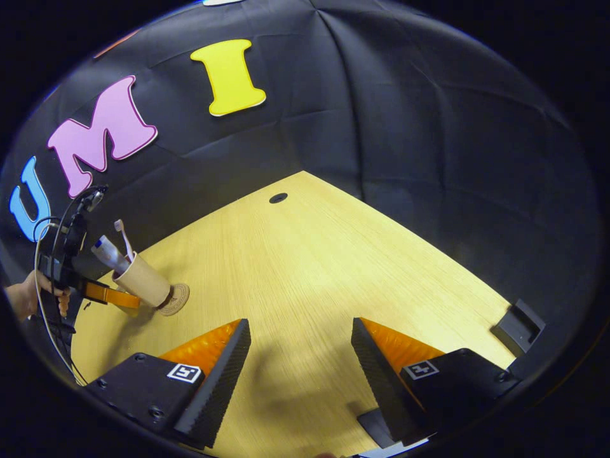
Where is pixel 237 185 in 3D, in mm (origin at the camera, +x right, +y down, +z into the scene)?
(-213, -158, 613)

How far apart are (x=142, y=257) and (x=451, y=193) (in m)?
0.987

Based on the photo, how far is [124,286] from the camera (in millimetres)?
236

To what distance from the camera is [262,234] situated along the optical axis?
1.402 ft

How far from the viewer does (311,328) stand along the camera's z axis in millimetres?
219

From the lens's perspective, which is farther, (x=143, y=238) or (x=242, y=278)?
(x=143, y=238)

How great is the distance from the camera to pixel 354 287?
0.838 feet

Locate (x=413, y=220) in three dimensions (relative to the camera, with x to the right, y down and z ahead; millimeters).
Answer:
(358, -34, 606)

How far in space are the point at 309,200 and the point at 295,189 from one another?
10.1 cm

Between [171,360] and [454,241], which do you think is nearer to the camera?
[171,360]

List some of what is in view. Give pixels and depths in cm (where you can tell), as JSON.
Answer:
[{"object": "small black block", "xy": [519, 327]}, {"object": "round coaster", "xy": [175, 299], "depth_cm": 31.4}, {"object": "desktop", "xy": [316, 267], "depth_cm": 30.6}]

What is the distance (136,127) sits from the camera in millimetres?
342

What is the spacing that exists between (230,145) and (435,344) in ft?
2.177

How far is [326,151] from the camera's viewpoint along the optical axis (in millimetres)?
635

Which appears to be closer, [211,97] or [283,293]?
[283,293]

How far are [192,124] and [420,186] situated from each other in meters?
0.681

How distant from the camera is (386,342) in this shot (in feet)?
0.326

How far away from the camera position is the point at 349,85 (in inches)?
18.19
